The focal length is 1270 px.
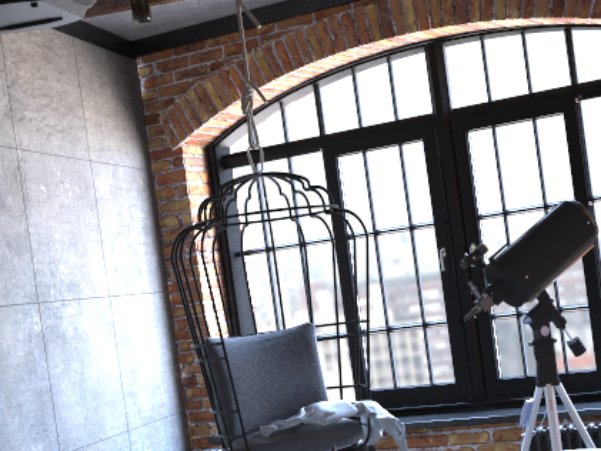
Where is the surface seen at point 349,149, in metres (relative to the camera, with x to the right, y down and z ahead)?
(0.26, -0.40, 6.78)

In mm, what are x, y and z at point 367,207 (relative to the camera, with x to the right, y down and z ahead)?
(2387, -626, 44932)

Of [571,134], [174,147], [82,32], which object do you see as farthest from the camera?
[174,147]

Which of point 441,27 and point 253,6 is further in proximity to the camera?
point 253,6

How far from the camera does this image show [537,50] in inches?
1728

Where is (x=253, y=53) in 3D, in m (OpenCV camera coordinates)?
(-0.24, -0.89, 6.71)

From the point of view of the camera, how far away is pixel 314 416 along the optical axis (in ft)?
16.1

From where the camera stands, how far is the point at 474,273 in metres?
6.40

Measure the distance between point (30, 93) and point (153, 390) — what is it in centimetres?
172

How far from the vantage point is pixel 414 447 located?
6.32 meters

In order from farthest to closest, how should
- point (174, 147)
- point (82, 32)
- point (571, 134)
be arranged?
1. point (174, 147)
2. point (82, 32)
3. point (571, 134)

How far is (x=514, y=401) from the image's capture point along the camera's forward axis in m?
6.24

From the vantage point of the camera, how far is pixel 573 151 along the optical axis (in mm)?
6102

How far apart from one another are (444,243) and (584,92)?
1.05 metres

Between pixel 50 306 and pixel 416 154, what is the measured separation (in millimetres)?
39447

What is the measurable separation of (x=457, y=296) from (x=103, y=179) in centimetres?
188

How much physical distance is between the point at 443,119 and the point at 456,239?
2.01 ft

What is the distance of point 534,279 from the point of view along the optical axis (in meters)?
5.00

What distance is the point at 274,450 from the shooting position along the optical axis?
15.9ft

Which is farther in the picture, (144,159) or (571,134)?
(144,159)

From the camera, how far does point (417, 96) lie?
44.8m

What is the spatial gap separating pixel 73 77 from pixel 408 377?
38940mm

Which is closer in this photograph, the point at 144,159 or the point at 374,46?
the point at 374,46
